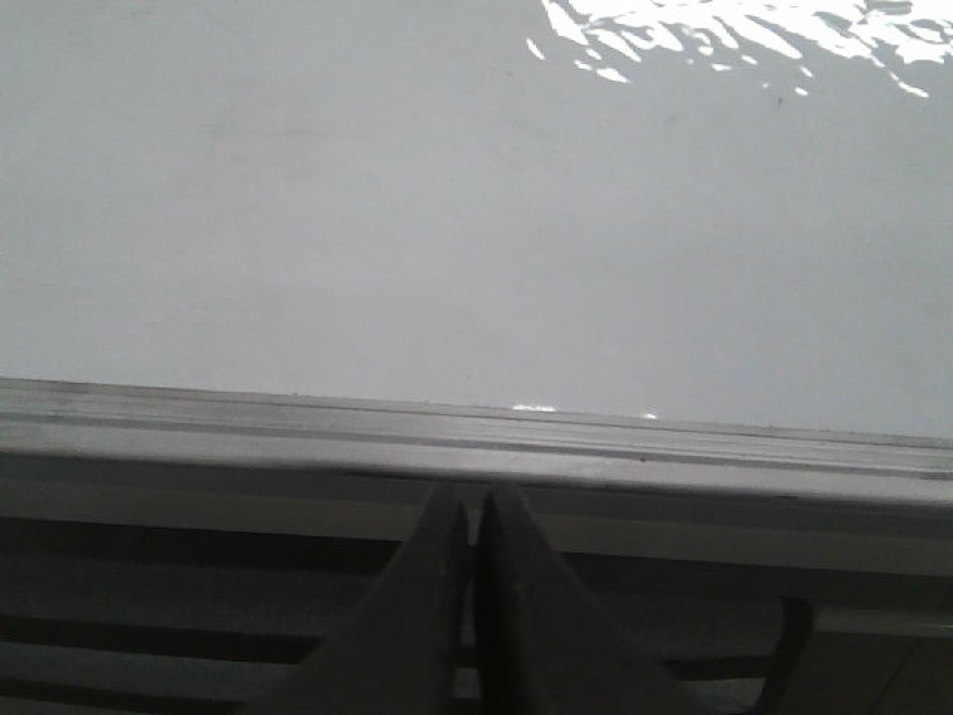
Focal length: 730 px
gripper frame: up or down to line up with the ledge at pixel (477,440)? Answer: It's down.
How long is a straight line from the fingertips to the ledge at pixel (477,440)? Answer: It's 7.7 cm.
